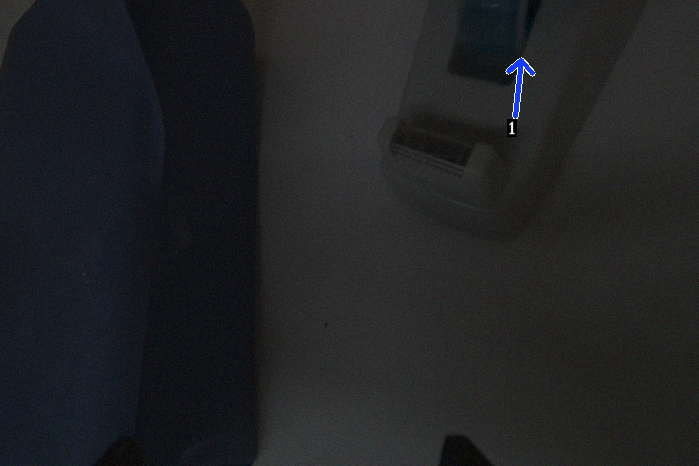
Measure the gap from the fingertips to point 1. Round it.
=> 5 in.
